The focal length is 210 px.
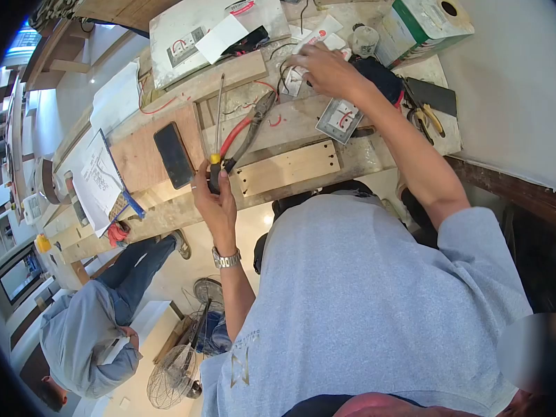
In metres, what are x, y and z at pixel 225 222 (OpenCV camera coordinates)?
(-0.104, 0.027, 0.412)

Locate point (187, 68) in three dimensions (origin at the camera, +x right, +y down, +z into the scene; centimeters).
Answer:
(-25.9, -37.8, 45.2)

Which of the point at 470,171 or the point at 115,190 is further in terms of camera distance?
the point at 115,190

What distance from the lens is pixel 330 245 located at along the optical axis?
0.294 m

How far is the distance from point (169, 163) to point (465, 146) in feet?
2.835

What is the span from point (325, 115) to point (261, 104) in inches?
5.59

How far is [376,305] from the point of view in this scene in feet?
0.633

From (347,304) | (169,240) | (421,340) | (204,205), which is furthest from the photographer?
(169,240)

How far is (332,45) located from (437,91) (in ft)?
0.984

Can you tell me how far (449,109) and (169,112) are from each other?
2.409ft

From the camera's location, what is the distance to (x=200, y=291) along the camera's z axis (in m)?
1.960

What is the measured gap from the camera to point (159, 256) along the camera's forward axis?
4.897 ft

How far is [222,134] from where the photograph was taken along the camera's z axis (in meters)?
0.483

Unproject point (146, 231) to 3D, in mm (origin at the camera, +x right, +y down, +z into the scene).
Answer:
(-496, 86, 691)

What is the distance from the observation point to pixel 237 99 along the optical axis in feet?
1.653

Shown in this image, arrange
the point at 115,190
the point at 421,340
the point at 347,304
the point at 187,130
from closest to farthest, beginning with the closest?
the point at 421,340
the point at 347,304
the point at 187,130
the point at 115,190

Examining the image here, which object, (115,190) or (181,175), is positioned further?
(115,190)

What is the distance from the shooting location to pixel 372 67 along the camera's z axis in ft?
1.364

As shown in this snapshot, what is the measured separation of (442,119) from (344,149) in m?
0.316

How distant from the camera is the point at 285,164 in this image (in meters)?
0.520

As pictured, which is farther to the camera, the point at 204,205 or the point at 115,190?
the point at 115,190

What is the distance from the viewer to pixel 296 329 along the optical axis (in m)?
0.205

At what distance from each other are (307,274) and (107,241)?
104.5 cm
